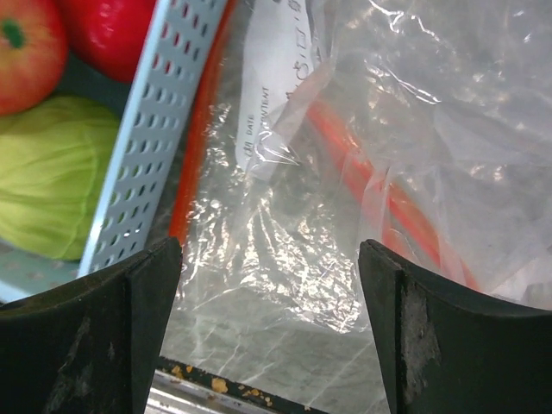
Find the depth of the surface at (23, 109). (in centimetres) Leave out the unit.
16.4
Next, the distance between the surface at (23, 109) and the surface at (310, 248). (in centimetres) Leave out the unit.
18.2
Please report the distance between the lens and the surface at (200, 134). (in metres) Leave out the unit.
0.234
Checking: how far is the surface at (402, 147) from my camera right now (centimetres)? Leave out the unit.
22.2
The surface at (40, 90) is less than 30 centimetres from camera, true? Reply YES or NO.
YES.
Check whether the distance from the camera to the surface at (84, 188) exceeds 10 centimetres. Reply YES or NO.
YES.
